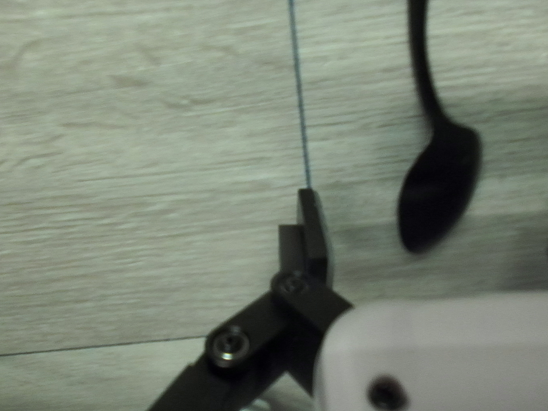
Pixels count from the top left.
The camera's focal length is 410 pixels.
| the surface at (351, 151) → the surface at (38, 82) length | 11.7 centimeters. |
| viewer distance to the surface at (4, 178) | 16.7 centimeters. |
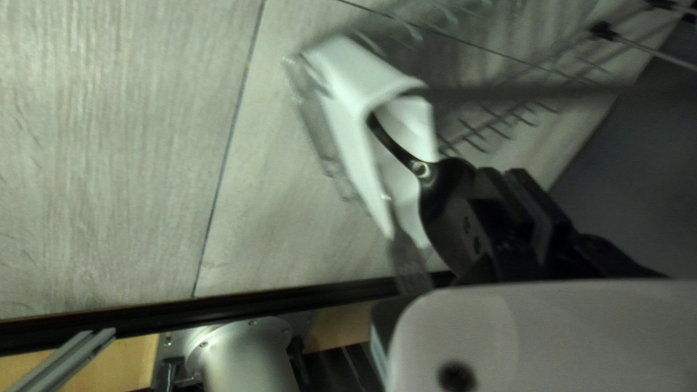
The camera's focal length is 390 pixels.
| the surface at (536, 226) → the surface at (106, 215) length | 29.7 centimeters. |
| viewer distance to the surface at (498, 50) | 35.3 centimeters. |
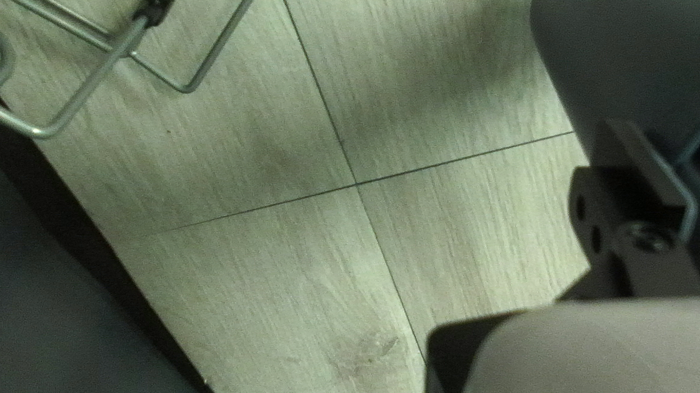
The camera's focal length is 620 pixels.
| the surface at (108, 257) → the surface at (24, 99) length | 10.9 centimeters. |
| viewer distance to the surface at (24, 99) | 32.5 centimeters. |
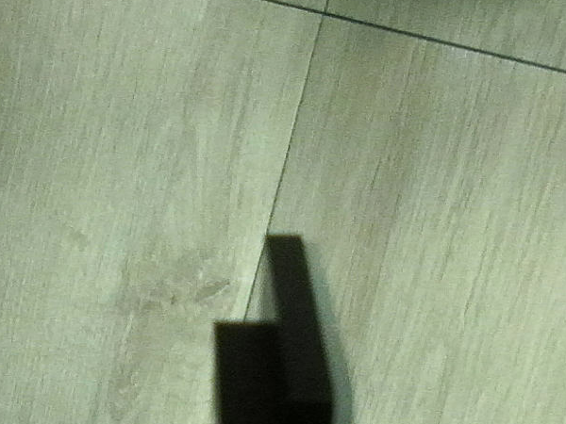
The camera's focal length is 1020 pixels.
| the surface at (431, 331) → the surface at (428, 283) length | 2.3 centimeters. |
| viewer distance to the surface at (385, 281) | 47.2 centimeters. |
